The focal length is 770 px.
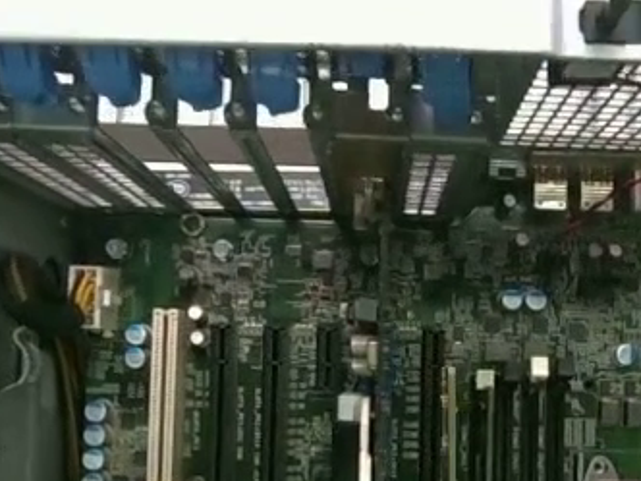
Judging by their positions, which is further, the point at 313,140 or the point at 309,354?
the point at 309,354

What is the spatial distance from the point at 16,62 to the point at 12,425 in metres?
0.134

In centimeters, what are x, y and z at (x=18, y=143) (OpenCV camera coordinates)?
(-8.2, -2.6, 22.3)

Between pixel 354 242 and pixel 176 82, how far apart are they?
0.128 m

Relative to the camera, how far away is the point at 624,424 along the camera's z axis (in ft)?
0.933

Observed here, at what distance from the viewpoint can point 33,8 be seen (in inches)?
6.55

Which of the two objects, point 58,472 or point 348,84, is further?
point 58,472

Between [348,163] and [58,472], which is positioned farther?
[58,472]

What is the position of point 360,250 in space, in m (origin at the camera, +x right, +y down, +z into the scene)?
(0.016, 0.004, 0.307)

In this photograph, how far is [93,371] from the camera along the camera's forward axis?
1.003 ft

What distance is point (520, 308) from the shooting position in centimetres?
29.8

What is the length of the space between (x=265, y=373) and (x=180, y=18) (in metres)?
0.164

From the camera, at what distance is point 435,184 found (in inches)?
9.76

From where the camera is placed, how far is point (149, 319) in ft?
1.007

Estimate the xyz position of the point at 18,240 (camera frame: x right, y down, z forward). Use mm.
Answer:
(-101, 1, 270)

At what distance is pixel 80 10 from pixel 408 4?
2.60 inches

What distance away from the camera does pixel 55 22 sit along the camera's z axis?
0.543 feet

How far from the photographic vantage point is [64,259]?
0.300 meters

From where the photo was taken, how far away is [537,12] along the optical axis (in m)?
0.160

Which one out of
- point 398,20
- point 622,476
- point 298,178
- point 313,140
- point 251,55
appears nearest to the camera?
point 398,20

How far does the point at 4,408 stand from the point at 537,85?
0.645ft

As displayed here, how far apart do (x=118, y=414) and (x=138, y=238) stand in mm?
69

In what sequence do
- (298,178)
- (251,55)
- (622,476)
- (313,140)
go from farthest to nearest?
(622,476), (298,178), (313,140), (251,55)
